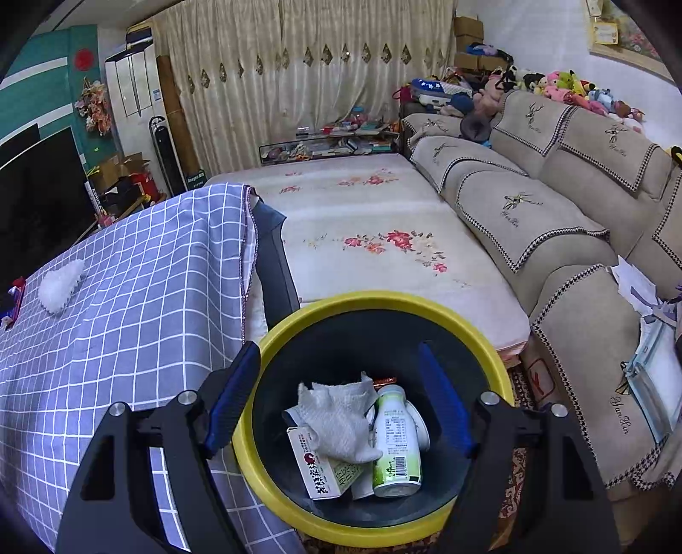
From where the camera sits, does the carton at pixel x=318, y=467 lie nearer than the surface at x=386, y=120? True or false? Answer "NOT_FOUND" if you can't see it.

True.

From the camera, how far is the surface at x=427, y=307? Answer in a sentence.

The estimated depth of the surface at x=427, y=307 from the camera is 24.6 cm.

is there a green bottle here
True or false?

True.

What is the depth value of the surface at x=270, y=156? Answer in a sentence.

The depth of the surface at x=270, y=156 is 223.8 cm.

